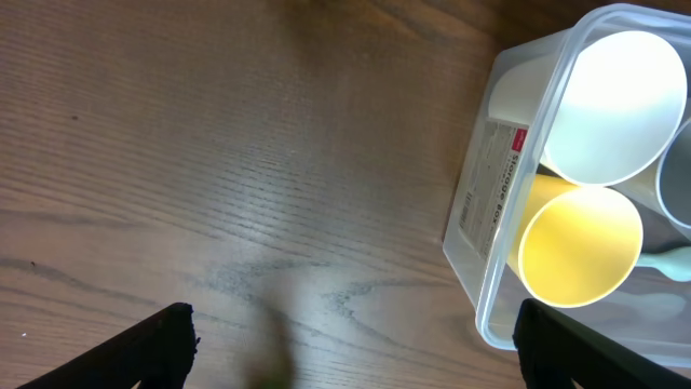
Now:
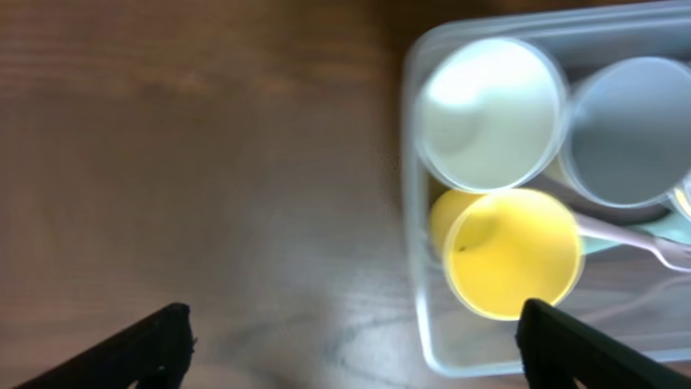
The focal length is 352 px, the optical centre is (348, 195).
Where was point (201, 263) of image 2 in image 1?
[234, 184]
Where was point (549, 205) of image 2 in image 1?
[628, 211]
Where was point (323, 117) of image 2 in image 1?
[408, 63]
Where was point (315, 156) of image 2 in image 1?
[388, 102]
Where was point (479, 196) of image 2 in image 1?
[573, 187]
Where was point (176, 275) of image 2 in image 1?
[203, 191]
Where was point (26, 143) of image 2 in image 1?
out of view
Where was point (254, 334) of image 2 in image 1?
[270, 269]
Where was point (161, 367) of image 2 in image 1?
on the gripper
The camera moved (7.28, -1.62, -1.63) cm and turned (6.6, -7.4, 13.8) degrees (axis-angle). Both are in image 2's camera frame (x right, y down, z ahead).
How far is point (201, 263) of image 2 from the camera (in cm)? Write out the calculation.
Match in image 1: (234, 184)
Lens distortion: small
With the camera's turn undone = (234, 184) rotated by (-6.6, 7.4, -13.8) degrees = (287, 245)
Disparity in x = 287 - 201 = 86 px
Pixels from centre = 287 - 348 = -61 px
Depth = (focal length × move right - pixels from centre × move ahead) / disparity = (352 × 7.28 - (-61) × (-1.63)) / 86 = (2562.56 - 99.43) / 86 = 2463.13 / 86 = 28.6 cm
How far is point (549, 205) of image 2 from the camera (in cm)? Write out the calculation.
Match in image 1: (628, 211)
Lens distortion: small
With the camera's turn undone = (628, 211) rotated by (-6.6, 7.4, -13.8) degrees = (711, 174)
Disparity in x = 711 - 549 = 162 px
Pixels from centre = 711 - 348 = 363 px
Depth = (focal length × move right - pixels from centre × move ahead) / disparity = (352 × 7.28 - 363 × (-1.63)) / 162 = (2562.56 - (-591.69)) / 162 = 3154.25 / 162 = 19.5 cm
